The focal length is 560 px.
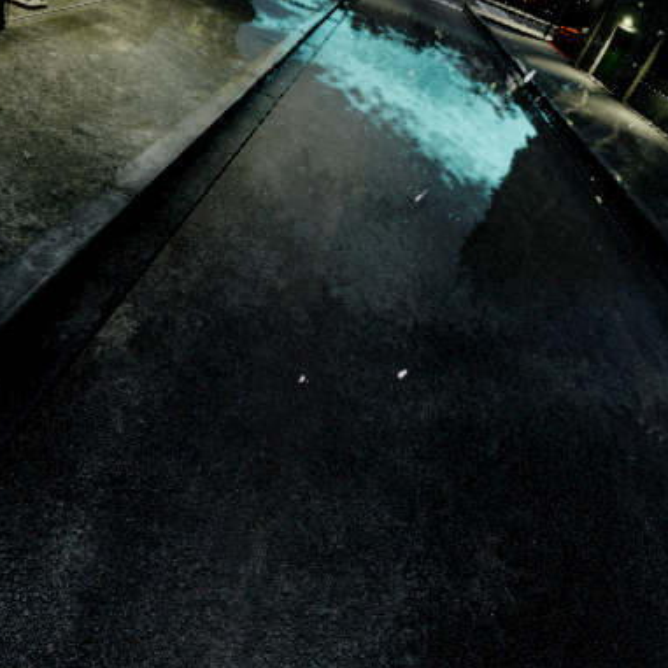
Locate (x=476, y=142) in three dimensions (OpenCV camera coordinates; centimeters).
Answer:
(295, -401, 1137)

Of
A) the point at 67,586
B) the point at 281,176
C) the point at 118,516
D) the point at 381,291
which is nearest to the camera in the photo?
the point at 67,586

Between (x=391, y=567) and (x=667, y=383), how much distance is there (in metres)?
4.44

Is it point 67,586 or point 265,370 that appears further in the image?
point 265,370

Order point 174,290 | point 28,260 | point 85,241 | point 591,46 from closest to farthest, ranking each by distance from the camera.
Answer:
point 28,260 → point 85,241 → point 174,290 → point 591,46

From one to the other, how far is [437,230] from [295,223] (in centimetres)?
216

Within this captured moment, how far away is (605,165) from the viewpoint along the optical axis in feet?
40.7

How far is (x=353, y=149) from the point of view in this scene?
28.2ft

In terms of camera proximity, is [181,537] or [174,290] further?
[174,290]

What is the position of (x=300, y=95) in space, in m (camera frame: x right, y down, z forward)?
(-0.61, -4.42, 9.86)

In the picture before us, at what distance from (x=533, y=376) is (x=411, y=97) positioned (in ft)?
30.1

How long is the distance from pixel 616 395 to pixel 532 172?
6.57 metres

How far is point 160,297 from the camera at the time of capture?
4500 millimetres

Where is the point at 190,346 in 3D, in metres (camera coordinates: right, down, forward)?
(-1.08, 0.07, 4.22)

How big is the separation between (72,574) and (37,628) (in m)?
0.26

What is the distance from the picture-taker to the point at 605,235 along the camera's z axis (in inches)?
376

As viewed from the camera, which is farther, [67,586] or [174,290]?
[174,290]

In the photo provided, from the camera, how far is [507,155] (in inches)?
451

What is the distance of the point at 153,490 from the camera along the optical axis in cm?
330

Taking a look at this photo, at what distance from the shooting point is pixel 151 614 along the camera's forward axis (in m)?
2.84

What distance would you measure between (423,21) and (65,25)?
68.7 ft

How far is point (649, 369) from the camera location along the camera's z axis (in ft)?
21.3

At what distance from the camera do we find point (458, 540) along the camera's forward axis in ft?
12.5
